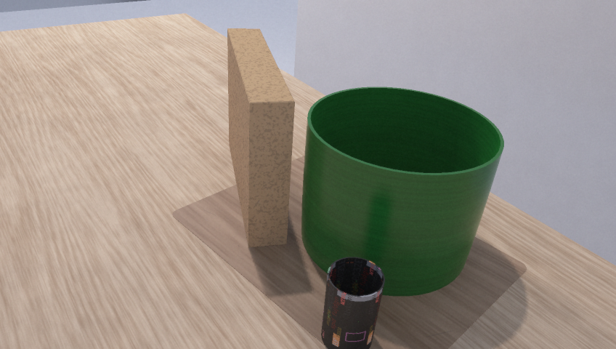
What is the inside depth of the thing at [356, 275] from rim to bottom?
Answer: 0.061 m.
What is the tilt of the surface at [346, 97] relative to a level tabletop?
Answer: 90 deg.
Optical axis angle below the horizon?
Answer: 32 deg.
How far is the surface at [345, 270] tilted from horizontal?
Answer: 90 deg.
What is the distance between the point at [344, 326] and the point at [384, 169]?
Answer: 0.122 m.
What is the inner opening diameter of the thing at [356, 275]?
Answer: 0.041 m.
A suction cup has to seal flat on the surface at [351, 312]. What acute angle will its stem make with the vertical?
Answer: 89 deg.
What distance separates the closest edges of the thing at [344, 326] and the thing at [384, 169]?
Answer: 0.032 m.
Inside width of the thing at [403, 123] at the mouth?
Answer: 0.169 m.
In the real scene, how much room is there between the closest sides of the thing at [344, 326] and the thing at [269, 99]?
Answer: 0.102 m.
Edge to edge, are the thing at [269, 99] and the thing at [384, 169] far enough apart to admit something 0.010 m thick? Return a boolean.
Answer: True
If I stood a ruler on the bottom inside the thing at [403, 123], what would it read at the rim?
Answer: 0.128 m.
